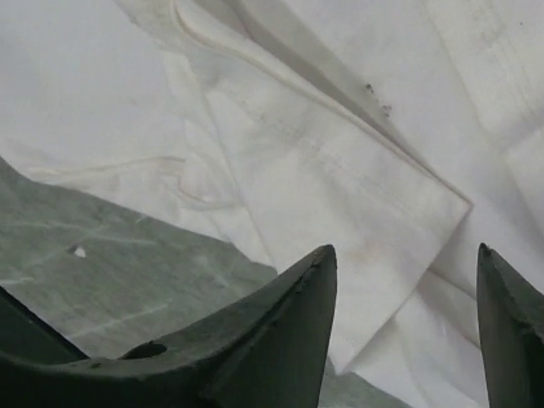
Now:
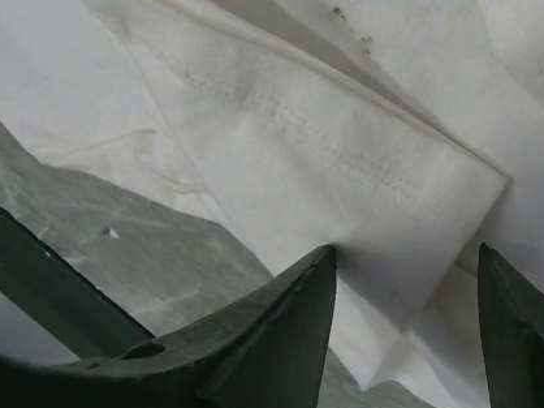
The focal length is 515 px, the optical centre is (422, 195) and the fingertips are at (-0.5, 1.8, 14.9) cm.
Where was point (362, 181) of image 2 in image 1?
[374, 202]
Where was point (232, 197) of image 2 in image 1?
[268, 210]
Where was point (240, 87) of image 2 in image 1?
[298, 130]
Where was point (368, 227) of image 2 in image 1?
[374, 235]
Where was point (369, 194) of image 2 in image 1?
[378, 211]
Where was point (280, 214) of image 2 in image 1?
[304, 224]
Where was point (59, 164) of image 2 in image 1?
[53, 183]
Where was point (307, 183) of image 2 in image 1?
[334, 201]
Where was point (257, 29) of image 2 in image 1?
[321, 93]
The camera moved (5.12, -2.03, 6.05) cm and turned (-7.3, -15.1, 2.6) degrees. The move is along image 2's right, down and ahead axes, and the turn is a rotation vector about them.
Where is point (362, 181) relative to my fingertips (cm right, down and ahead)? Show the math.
Match in image 1: (374, 202)
Lens distortion: small
Without the rotation = (374, 202) rotated by (7.3, 15.1, -2.6) degrees = (510, 135)
Disparity in x = 510 - 362 = 148 px
Pixels from centre = 510 - 422 = 88 px
Depth = (focal length * move right - pixels from centre * move ahead) / disparity = (515 * 5.12 - 88 * 6.05) / 148 = (2636.8 - 532.4) / 148 = 2104.4 / 148 = 14.2 cm
Right of the camera = (x - centre x) * depth / focal length = (362 - 422) * 14.2 / 515 = -1.7 cm
Down from the camera = (y - centre y) * depth / focal length = (181 - 195) * 14.2 / 515 = -0.4 cm
Offset = (right, down, depth) - fingertips = (-1.7, -0.4, 14.2) - (-0.5, 1.8, 14.9) = (-1.2, -2.2, -0.7) cm
Would the fingertips close on that exact spot? no
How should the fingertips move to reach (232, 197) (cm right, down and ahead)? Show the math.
Match in image 1: (268, 210)
Lens distortion: small
Without the rotation = (268, 210) rotated by (7.3, 15.1, -2.6) degrees = (407, 148)
Disparity in x = 407 - 232 = 175 px
Pixels from centre = 407 - 422 = -15 px
Depth = (focal length * move right - pixels from centre * move ahead) / disparity = (515 * 5.12 - (-15) * 6.05) / 175 = (2636.8 - (-90.75)) / 175 = 2727.55 / 175 = 15.6 cm
Right of the camera = (x - centre x) * depth / focal length = (232 - 422) * 15.6 / 515 = -5.8 cm
Down from the camera = (y - centre y) * depth / focal length = (197 - 195) * 15.6 / 515 = 0.1 cm
Offset = (right, down, depth) - fingertips = (-5.8, 0.1, 15.6) - (-0.5, 1.8, 14.9) = (-5.3, -1.7, 0.7) cm
Would the fingertips close on that exact spot? no
